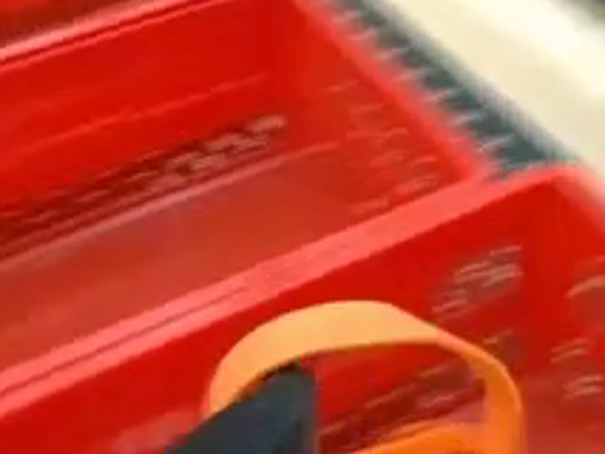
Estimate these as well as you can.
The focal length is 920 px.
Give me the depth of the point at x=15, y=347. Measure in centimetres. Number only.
26.5
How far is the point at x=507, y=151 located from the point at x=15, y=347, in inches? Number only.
12.7
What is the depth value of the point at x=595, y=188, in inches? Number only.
7.7
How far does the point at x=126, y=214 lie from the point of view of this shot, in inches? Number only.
11.8
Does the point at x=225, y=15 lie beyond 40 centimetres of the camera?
Nope.
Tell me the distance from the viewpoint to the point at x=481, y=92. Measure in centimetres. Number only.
55.5
